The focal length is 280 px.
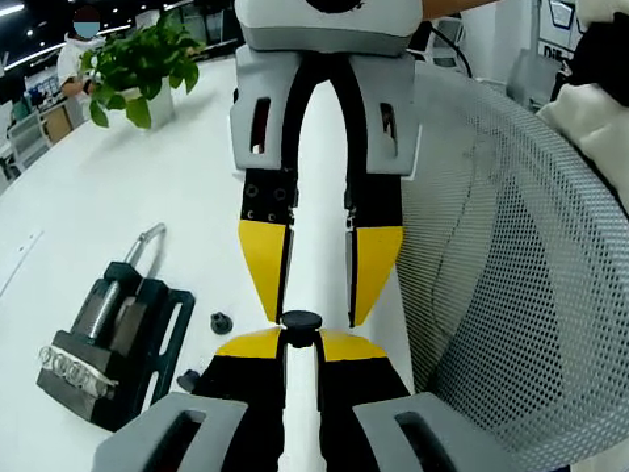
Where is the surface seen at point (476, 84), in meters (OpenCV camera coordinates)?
(0.169, -0.148, 0.218)

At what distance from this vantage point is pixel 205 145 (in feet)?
1.58

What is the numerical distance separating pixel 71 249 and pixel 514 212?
52.0 centimetres

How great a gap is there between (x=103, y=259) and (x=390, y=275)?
33.2 cm

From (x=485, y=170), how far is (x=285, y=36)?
205mm

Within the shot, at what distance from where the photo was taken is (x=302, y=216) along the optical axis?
0.31 meters

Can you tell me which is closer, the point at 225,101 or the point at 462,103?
the point at 462,103

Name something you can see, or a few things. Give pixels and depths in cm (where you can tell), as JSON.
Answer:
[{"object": "mesh chair", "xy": [521, 301]}, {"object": "stopper", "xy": [298, 324], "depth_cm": 12.1}]

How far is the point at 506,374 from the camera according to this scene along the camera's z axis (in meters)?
0.13

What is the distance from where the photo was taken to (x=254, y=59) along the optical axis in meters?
0.11

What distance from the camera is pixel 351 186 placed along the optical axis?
0.12 m

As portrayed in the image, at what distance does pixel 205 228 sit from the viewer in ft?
1.01

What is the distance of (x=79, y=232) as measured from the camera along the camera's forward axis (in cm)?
31.5

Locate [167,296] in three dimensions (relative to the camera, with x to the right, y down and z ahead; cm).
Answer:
(-13.4, 5.8, 22.7)

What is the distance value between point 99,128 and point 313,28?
108.3 centimetres

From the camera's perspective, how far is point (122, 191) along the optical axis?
387 millimetres

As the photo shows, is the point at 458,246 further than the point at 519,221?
Yes

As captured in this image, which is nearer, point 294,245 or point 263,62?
point 263,62
